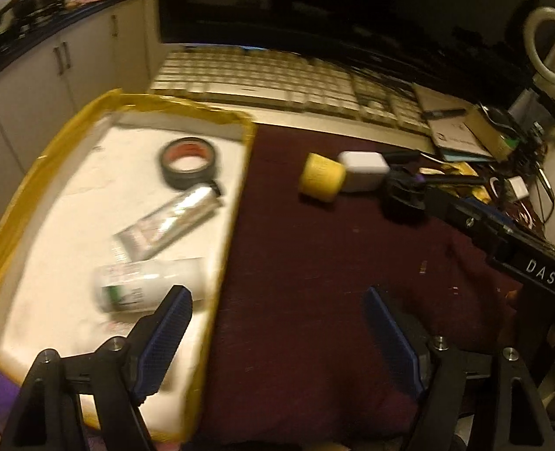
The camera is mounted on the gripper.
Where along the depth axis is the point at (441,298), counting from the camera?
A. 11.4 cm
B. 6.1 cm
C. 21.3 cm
C
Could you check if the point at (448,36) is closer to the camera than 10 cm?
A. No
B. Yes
A
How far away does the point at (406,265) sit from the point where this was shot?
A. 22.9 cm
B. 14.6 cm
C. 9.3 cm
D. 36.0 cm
A
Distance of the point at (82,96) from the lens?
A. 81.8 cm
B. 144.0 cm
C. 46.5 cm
A
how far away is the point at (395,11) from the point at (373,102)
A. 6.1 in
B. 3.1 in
A
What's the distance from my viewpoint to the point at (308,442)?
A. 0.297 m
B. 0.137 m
B
